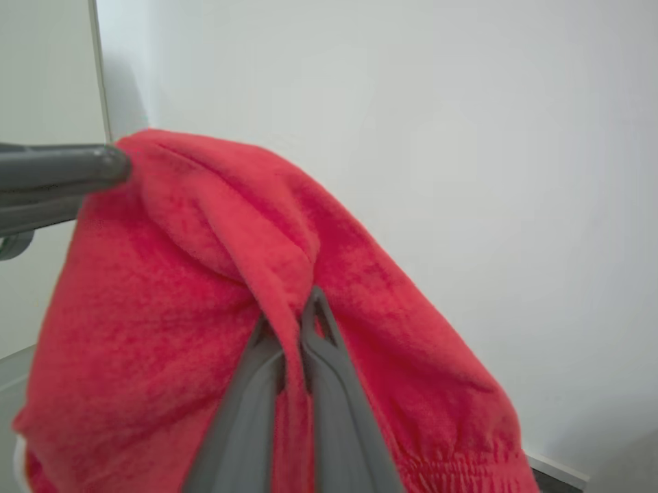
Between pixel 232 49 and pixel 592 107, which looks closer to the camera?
pixel 592 107

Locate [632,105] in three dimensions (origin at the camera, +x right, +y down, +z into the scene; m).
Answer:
(0.352, -0.164, 0.410)

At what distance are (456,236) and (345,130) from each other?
0.856 feet

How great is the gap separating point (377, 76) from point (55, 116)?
0.744 metres

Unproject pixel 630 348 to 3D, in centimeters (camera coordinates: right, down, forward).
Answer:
(41.8, 14.0, 46.7)

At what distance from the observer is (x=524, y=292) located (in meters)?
0.522

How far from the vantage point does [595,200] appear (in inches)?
17.75

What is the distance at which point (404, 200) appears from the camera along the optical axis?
583 millimetres

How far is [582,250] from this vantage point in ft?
1.545

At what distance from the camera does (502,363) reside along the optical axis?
56.6 cm

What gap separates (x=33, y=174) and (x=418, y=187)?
21.44 inches

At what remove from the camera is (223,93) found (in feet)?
2.379

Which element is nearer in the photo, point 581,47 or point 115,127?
point 581,47

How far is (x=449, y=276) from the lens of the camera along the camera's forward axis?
0.577 m

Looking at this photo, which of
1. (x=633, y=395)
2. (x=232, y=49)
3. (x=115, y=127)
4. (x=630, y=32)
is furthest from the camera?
(x=115, y=127)

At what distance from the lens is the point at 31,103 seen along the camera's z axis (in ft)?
2.254

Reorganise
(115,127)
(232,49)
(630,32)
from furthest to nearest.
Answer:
(115,127) > (232,49) > (630,32)

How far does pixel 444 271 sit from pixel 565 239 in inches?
6.80

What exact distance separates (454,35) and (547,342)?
469 millimetres

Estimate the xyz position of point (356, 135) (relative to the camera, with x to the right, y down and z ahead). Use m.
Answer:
(0.044, -0.192, 0.597)

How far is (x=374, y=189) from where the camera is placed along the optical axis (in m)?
0.605

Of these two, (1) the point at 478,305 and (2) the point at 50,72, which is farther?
(2) the point at 50,72

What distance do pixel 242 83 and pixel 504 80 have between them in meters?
0.480
